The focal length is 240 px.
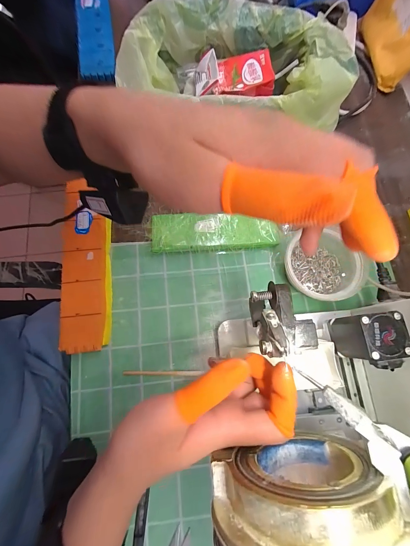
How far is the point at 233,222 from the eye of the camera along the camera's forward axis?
0.348 meters

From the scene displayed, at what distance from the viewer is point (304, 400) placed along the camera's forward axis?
0.937ft

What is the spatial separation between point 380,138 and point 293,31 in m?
0.234

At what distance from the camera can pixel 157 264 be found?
341 millimetres

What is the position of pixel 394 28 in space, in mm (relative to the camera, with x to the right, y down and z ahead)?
(316, -408, 402)

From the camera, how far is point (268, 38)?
12.78 inches

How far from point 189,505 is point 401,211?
49.5cm

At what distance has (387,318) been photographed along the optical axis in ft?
0.725

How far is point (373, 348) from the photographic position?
8.42 inches

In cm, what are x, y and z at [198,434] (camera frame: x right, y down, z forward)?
(-0.5, 10.9, 16.2)

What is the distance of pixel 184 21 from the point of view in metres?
0.313

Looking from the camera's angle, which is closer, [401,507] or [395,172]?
[401,507]

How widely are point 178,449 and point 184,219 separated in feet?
0.895

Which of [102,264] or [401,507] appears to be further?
[102,264]

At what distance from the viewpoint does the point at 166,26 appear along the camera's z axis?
0.320 metres

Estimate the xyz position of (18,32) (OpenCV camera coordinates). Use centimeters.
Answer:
(-45.0, -58.2, 58.2)

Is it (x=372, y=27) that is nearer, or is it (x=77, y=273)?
(x=77, y=273)

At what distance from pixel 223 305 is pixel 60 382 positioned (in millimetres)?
272

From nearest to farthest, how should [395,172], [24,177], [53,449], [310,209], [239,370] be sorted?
[310,209] < [239,370] < [24,177] < [53,449] < [395,172]

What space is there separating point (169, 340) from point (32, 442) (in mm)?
206

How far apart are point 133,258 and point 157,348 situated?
0.131 meters

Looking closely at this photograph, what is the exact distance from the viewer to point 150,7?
1.017 feet

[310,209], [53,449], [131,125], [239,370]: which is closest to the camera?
[310,209]
